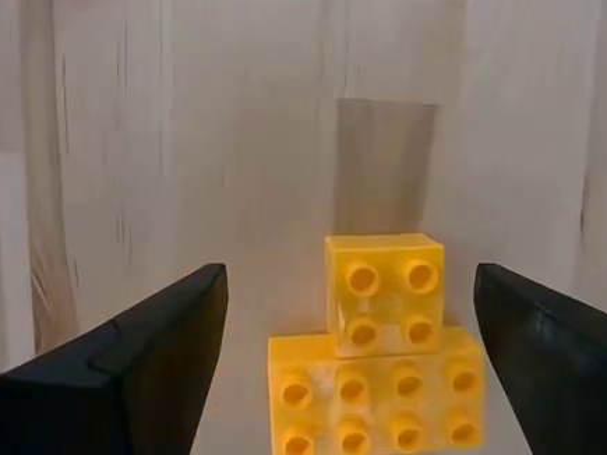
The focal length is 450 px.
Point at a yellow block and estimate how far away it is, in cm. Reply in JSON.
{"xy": [384, 404], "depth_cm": 12.9}
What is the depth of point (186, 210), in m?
0.139
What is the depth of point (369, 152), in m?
0.141
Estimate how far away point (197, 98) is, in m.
0.135
